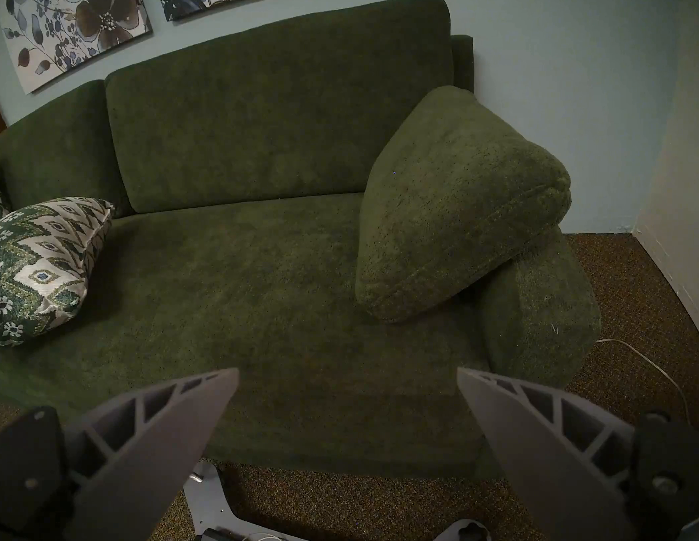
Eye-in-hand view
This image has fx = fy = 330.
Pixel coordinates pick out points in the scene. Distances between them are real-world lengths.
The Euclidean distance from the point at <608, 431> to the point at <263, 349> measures 47.9 centimetres.
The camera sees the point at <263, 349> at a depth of 49.1 centimetres.
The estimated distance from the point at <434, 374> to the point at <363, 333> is 11.7 centimetres.
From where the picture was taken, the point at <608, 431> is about 6.0 centimetres away.
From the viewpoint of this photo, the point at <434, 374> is 42.1 centimetres away.
